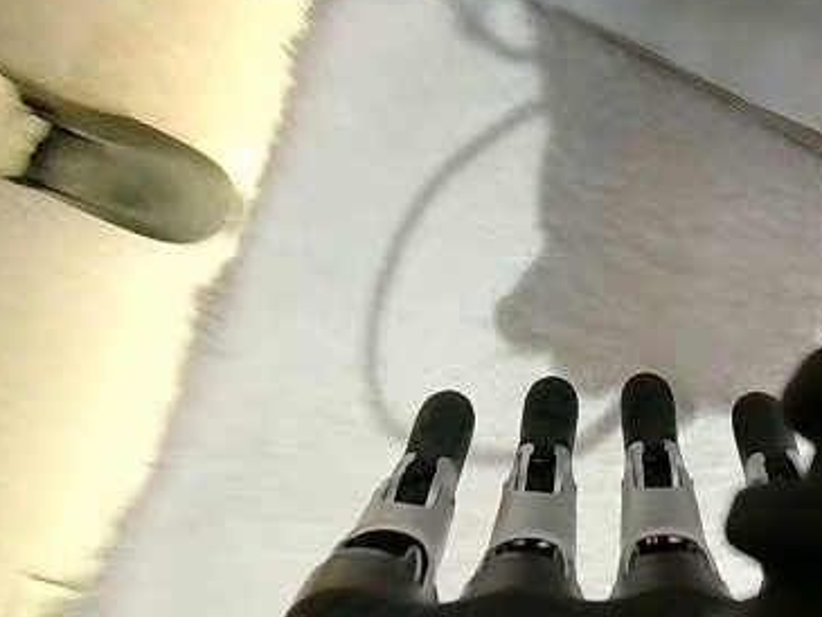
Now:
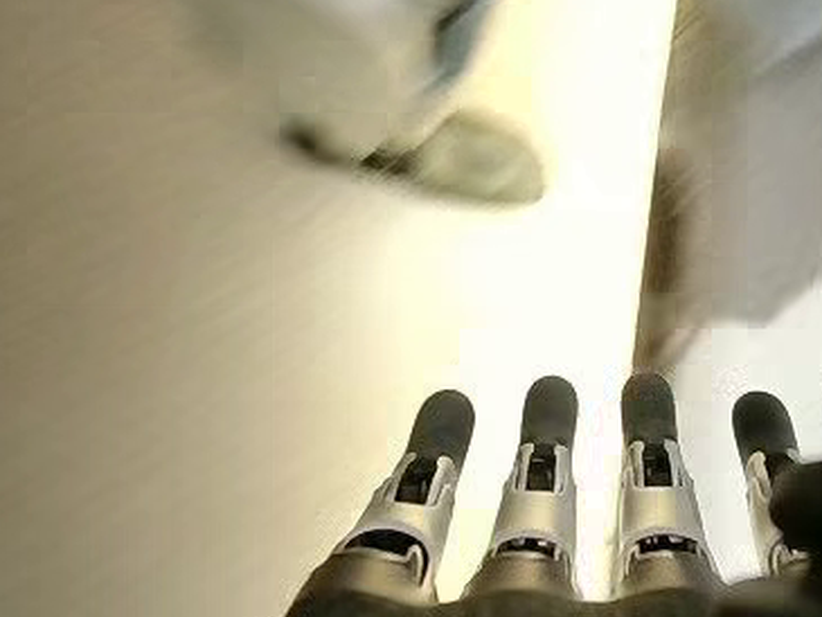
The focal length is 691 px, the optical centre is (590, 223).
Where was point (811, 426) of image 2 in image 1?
out of view
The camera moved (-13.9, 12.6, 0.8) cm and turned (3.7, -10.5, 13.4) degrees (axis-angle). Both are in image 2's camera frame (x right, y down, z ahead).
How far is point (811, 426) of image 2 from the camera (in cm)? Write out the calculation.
In image 1: out of view, so can't triangulate
Depth by eye ≈ 22.5 cm
